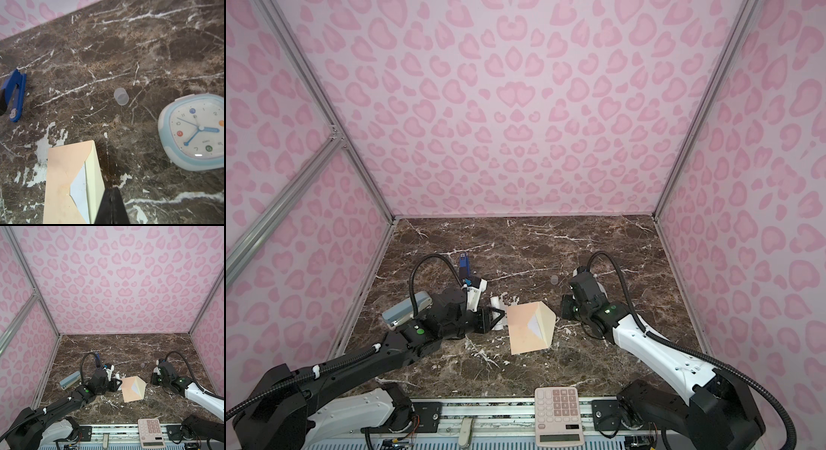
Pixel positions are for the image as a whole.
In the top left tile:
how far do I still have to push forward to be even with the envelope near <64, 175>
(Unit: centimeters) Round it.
approx. 11 centimeters

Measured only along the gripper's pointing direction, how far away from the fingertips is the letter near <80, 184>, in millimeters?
approx. 92 millimeters

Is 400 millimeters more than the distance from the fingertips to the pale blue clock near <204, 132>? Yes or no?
yes

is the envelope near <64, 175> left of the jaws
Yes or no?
yes

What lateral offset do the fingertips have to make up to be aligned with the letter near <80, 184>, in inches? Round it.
left 2 inches

